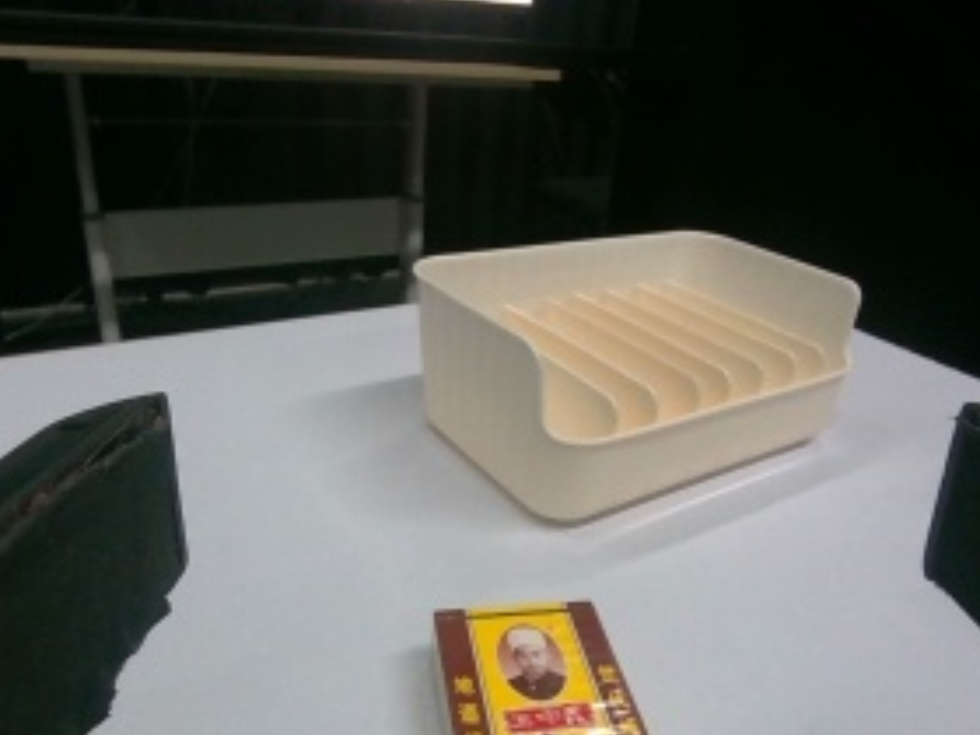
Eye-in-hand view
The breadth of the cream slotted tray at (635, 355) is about 0.250 m.
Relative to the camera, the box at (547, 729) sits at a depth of 0.228 m.
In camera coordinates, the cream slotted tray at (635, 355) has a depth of 0.401 m.
